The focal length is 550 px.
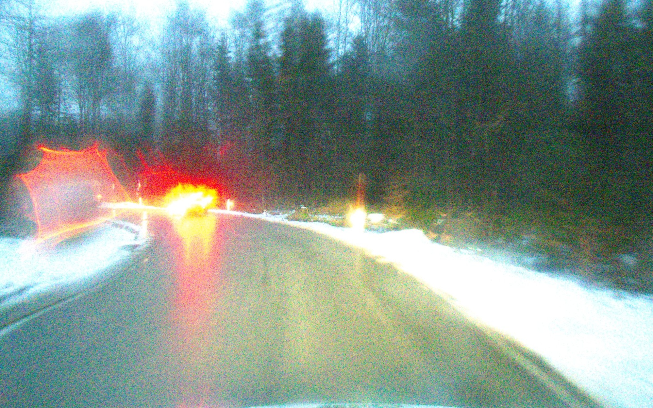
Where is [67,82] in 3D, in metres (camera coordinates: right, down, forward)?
(-15.88, -6.78, 32.94)

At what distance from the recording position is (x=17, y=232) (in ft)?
65.2

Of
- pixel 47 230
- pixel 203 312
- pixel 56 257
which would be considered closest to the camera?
pixel 203 312

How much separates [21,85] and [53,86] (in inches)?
59.0

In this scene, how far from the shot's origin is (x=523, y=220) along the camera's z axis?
19.0 metres

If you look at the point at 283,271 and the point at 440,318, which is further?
the point at 283,271

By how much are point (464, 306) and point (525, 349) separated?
1998 mm

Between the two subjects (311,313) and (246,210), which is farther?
(246,210)

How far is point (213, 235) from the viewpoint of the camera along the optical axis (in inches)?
864

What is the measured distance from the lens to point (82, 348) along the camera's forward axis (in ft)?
18.9

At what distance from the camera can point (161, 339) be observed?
5.94 meters

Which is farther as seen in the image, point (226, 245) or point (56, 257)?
point (226, 245)

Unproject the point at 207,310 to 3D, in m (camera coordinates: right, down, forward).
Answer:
(-1.69, 1.43, 7.51)

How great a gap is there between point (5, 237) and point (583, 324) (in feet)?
58.1

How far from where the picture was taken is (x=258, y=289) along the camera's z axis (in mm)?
8977

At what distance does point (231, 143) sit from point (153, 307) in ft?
169

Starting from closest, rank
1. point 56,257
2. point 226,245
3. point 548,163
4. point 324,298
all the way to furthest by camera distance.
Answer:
point 324,298
point 56,257
point 226,245
point 548,163

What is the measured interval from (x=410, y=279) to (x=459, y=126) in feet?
121

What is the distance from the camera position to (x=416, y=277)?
10.3 m

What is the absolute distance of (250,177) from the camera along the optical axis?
179 feet

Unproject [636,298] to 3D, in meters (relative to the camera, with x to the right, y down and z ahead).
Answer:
(6.04, 1.84, 10.89)

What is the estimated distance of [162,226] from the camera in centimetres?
2165

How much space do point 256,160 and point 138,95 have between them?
535 inches
